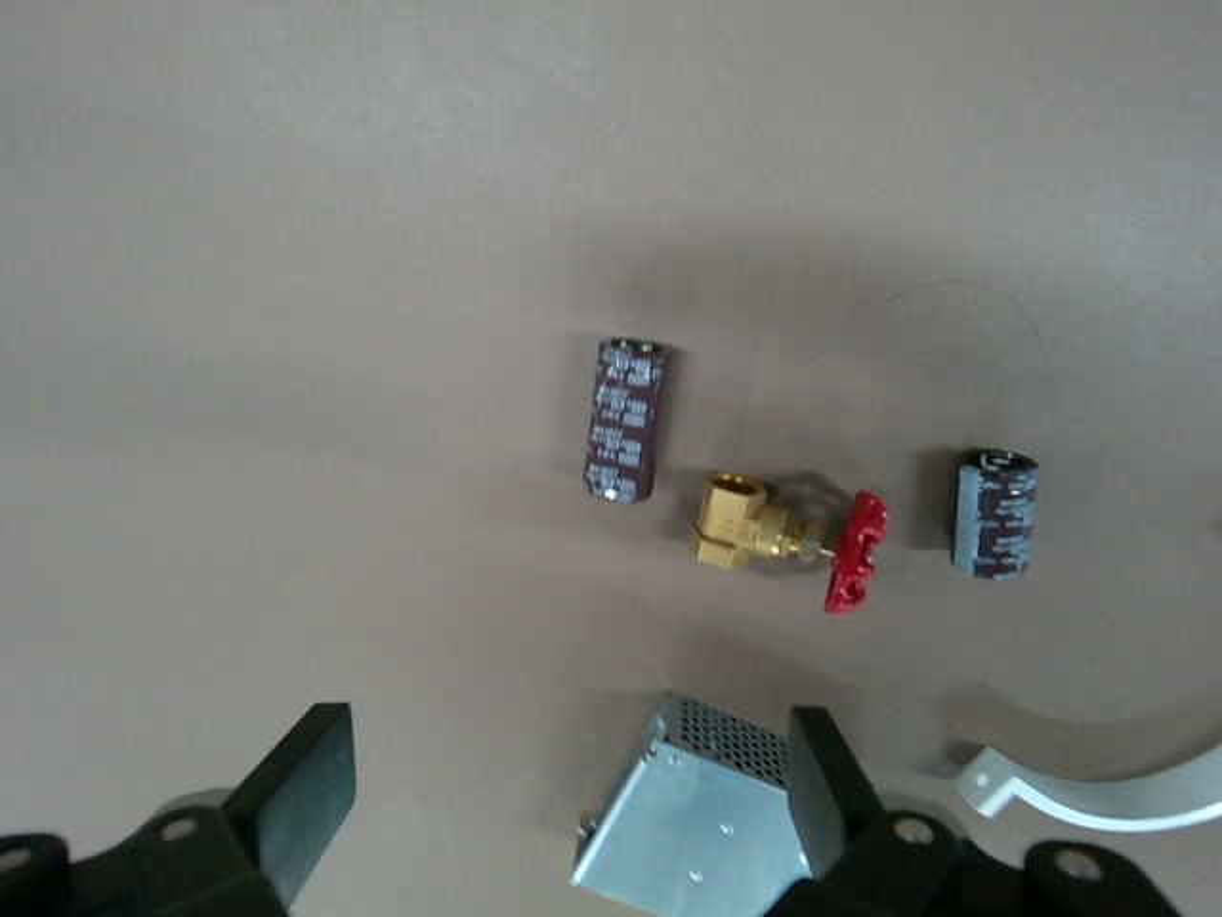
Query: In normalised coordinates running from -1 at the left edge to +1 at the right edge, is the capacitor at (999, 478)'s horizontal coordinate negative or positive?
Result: positive
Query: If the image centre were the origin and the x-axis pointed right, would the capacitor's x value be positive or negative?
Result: positive
